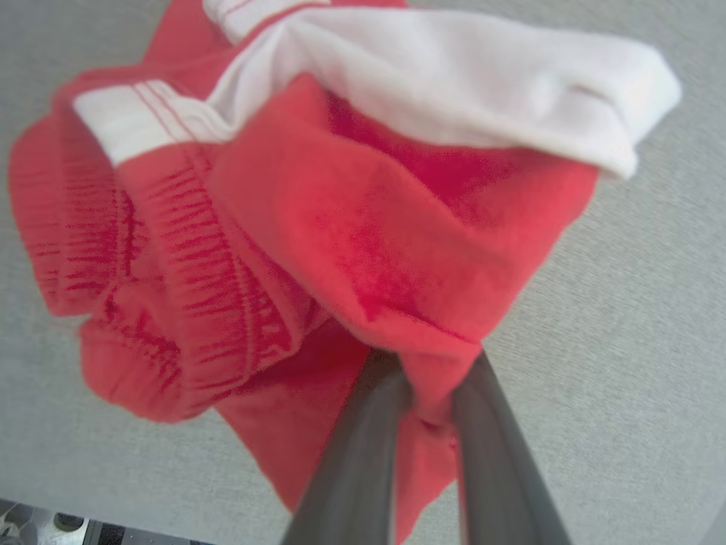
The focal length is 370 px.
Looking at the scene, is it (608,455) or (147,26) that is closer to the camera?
(147,26)

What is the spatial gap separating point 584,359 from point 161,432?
0.194 m

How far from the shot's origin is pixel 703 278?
17.5cm

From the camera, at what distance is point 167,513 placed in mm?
172

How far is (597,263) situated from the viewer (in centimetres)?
16.8

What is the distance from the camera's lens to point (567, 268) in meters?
0.167

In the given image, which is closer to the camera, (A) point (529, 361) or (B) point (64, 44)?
(B) point (64, 44)

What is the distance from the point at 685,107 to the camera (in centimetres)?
16.5

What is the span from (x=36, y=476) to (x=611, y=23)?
0.321 metres

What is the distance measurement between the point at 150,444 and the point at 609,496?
22.7cm

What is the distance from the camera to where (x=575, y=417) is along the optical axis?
177 mm

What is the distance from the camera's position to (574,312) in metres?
0.170

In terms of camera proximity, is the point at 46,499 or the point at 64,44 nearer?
the point at 64,44

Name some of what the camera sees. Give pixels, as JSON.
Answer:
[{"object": "garment", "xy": [352, 226]}]

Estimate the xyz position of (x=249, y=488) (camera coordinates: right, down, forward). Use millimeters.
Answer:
(-49, 96, 172)

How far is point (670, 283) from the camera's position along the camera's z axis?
17.3cm

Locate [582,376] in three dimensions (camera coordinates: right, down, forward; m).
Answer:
(0.110, 0.052, 0.175)

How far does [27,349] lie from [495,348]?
19.2 cm
